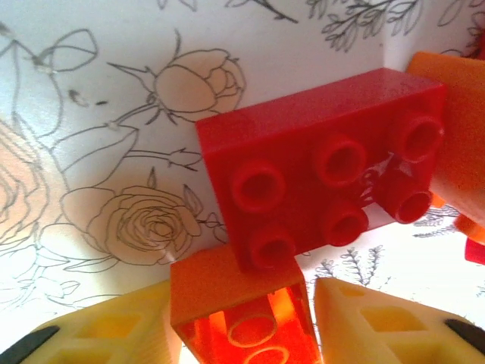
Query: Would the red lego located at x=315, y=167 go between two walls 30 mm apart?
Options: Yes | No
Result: No
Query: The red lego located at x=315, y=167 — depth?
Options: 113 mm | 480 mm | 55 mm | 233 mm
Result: 55 mm
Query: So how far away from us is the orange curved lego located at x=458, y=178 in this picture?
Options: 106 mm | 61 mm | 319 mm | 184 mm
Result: 61 mm
